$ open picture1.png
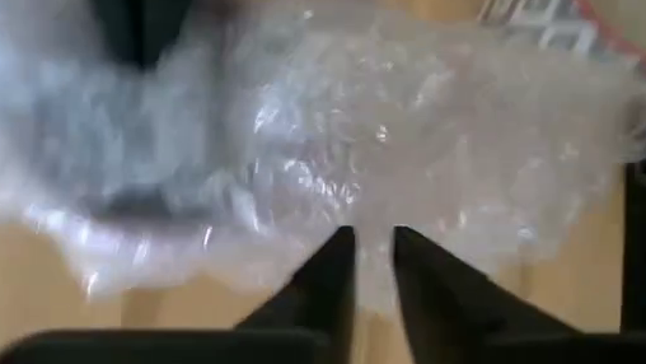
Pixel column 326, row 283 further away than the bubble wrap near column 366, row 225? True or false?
False

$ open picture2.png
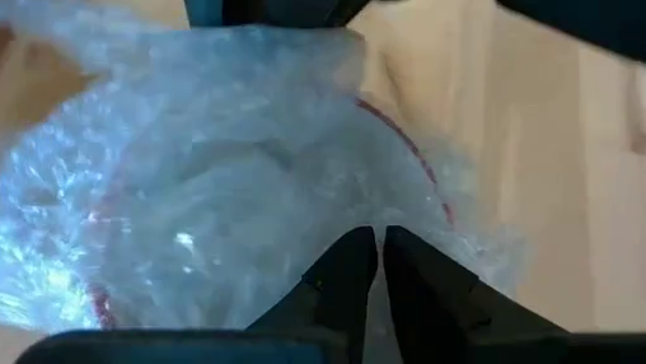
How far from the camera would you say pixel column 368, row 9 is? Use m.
0.257

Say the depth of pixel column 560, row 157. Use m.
0.234

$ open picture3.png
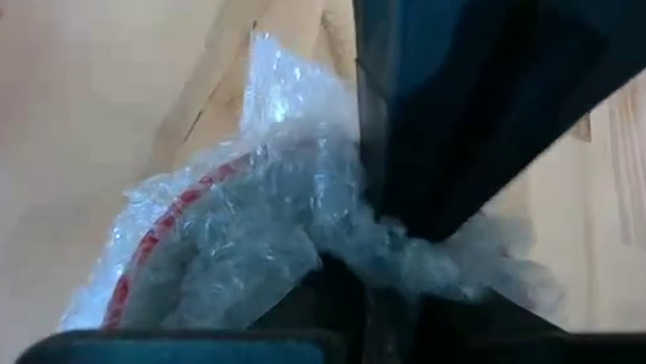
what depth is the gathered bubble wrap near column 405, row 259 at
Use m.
0.084

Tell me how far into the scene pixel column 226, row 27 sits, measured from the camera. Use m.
0.214

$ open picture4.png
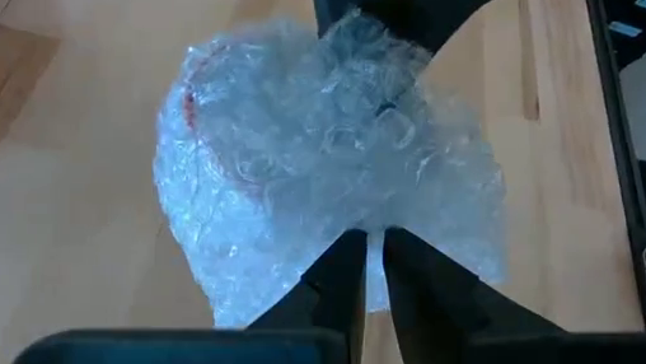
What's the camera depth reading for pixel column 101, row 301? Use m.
0.194

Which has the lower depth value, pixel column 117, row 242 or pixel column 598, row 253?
pixel column 117, row 242

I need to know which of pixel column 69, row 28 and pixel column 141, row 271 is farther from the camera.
pixel column 69, row 28

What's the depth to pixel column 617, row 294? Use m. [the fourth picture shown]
0.247

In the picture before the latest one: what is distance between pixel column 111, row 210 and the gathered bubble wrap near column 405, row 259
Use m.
0.137

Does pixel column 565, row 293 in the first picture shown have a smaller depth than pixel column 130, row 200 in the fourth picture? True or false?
False

